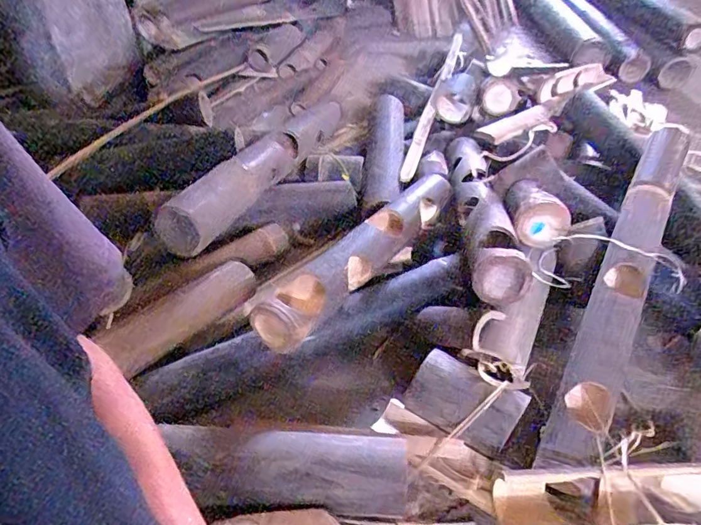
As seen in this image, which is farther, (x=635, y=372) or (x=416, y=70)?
(x=416, y=70)

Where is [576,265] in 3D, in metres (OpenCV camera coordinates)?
(0.324, 0.004, 0.711)

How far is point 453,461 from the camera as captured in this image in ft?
1.879

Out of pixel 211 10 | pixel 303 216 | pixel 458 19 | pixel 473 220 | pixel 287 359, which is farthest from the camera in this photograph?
pixel 458 19

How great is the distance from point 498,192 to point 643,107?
25.69 inches

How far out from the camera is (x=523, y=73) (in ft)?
3.830

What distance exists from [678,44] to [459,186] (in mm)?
860

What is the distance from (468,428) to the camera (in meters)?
0.575

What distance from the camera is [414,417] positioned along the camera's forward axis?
24.16 inches

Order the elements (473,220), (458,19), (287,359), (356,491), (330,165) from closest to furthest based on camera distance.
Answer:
(356,491)
(287,359)
(473,220)
(330,165)
(458,19)

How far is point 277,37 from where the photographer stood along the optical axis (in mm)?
1595

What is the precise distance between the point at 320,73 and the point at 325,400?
1.183 meters

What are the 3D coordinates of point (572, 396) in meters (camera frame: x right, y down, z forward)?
(0.260, 0.157, 0.579)

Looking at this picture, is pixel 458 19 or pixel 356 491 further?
pixel 458 19

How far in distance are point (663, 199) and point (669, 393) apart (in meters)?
0.277

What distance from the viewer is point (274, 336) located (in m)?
0.606

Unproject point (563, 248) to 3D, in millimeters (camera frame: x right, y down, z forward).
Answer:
(304, -20, 708)

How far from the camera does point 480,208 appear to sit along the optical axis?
800mm

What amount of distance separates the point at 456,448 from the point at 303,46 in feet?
4.452

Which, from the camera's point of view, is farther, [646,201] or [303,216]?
[303,216]

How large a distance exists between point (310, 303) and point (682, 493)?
486 millimetres

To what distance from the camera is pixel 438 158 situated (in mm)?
1007

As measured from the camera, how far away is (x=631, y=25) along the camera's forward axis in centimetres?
126.1
